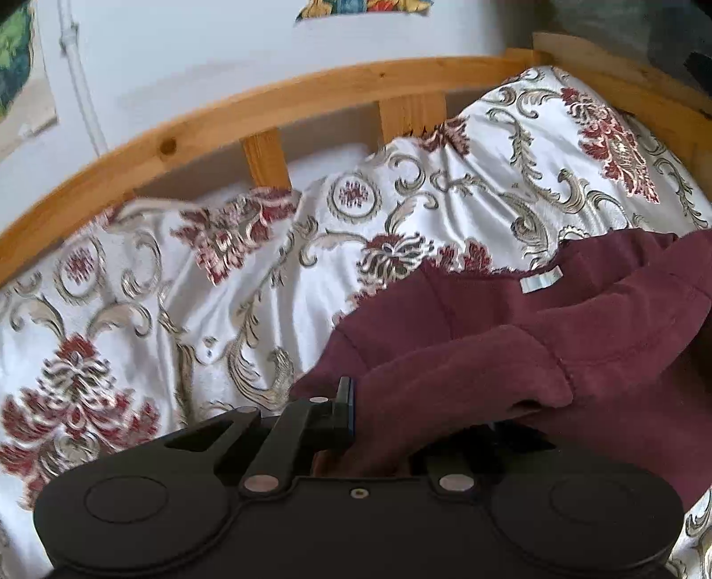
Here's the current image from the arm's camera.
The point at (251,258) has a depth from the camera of 333 mm.
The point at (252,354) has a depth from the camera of 259 mm.
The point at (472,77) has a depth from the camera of 409 mm.
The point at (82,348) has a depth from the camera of 222 mm.
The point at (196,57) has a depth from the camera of 297 mm.
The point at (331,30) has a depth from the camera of 349 mm.
